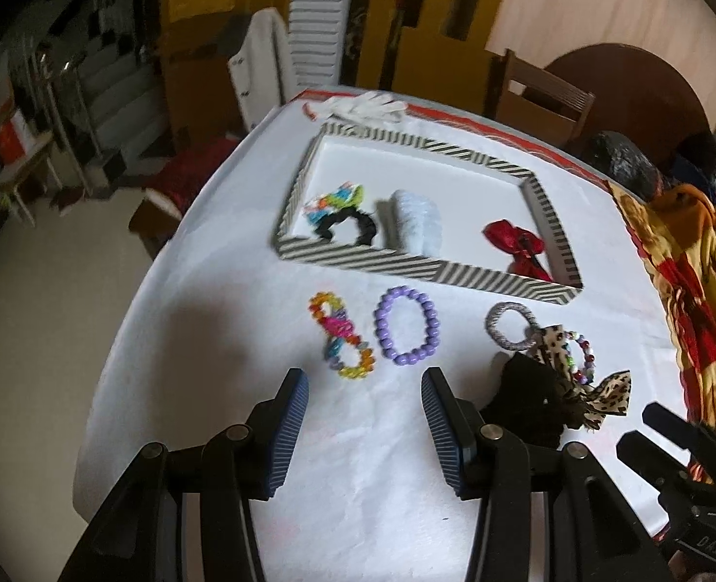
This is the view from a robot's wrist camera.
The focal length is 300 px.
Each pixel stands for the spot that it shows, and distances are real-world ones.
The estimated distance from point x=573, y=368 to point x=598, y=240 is 0.307 meters.
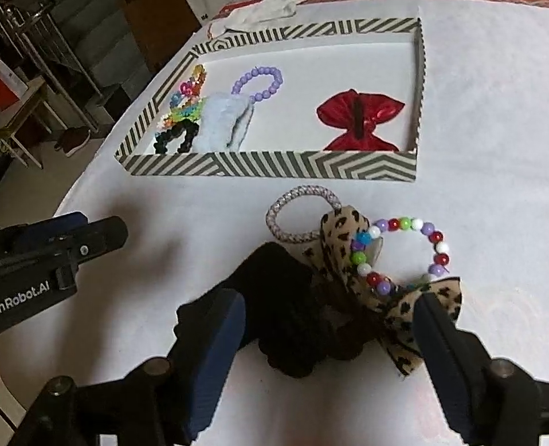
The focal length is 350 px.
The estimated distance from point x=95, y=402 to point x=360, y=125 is 0.283 meters.
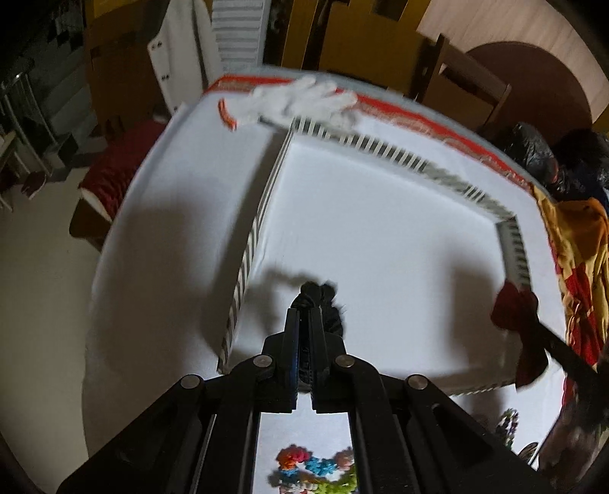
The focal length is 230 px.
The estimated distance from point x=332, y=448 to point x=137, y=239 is 0.233 meters.
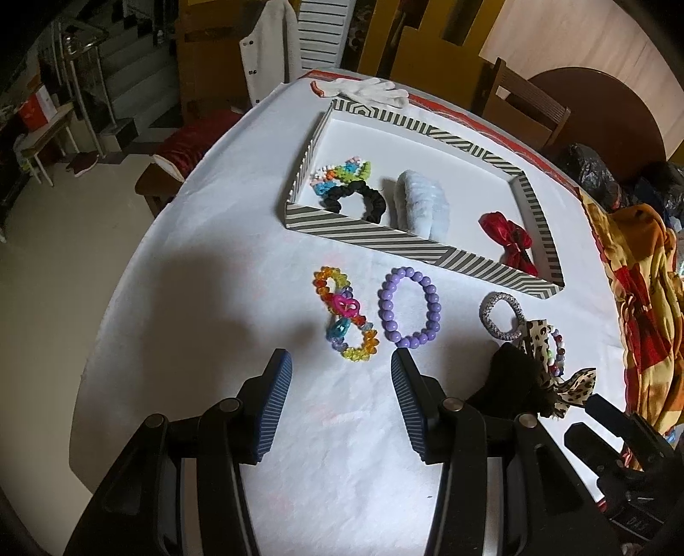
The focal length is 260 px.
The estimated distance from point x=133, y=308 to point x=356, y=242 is 0.214 meters.
